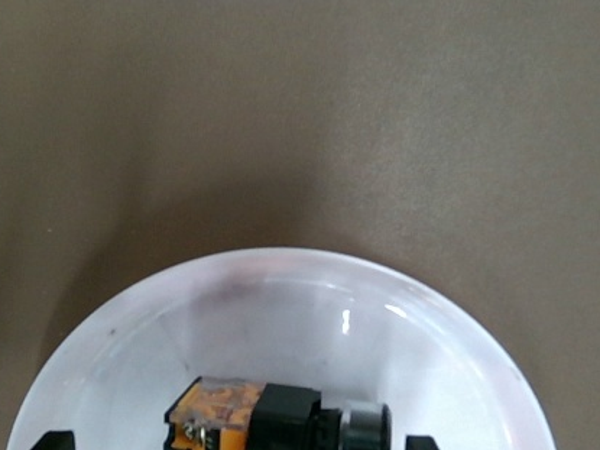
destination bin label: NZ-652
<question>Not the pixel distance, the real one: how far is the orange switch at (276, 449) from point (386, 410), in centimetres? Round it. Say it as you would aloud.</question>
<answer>four centimetres</answer>
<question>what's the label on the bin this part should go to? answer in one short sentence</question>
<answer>the part should go to the bin labelled NZ-652.</answer>
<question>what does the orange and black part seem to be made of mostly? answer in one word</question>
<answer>plastic</answer>
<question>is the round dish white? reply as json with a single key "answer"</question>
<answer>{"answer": "yes"}</answer>
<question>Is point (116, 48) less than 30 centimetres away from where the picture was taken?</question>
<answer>yes</answer>
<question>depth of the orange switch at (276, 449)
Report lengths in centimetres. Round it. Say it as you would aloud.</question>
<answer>sixteen centimetres</answer>
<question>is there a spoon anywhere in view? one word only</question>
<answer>no</answer>
